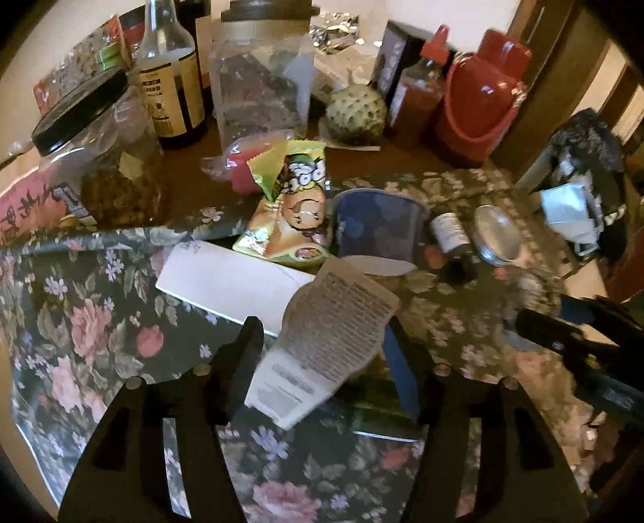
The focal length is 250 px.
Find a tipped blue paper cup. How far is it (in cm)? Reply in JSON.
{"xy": [374, 229], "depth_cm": 14.8}
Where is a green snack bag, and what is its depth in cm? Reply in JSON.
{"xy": [290, 209], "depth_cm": 17.1}
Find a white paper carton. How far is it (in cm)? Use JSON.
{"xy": [226, 282], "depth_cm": 16.5}
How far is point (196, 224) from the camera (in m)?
0.160
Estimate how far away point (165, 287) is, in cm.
15.7
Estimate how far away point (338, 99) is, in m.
0.229
